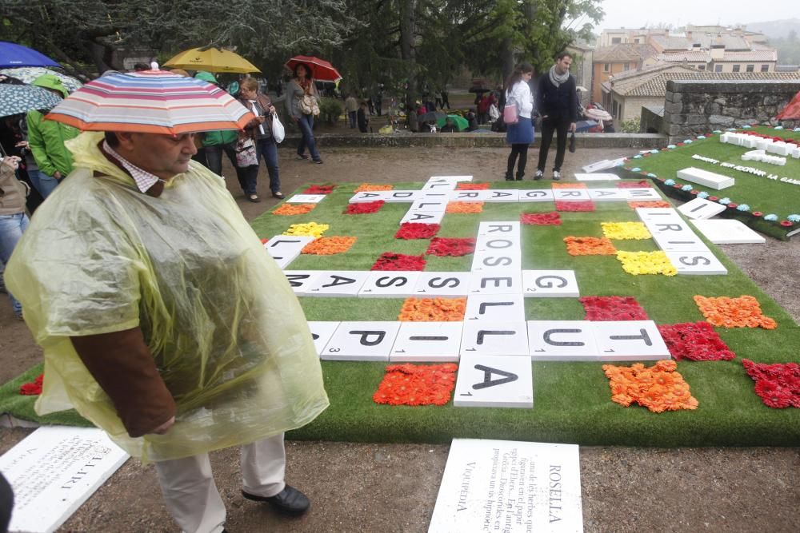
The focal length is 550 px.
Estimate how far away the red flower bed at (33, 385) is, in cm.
351.0
